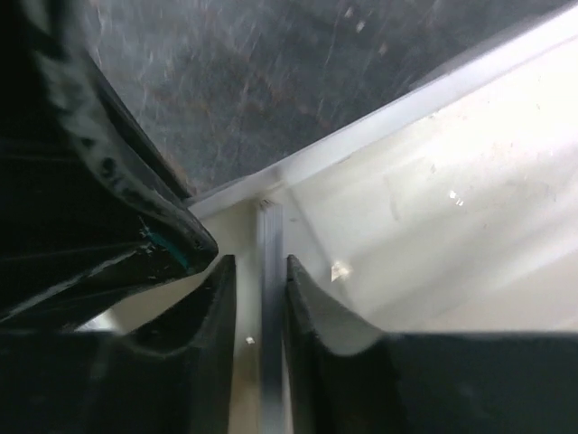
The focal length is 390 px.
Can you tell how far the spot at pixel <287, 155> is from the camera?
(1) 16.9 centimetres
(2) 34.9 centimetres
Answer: 1
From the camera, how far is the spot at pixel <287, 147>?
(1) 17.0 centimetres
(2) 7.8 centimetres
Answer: 1
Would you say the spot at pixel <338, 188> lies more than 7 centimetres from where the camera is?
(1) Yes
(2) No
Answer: 1
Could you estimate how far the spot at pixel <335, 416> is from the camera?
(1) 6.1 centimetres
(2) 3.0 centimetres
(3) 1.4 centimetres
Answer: 1
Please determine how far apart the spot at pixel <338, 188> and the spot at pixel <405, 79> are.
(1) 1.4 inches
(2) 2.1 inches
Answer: 2
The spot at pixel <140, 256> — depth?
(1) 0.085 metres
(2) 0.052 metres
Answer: 1
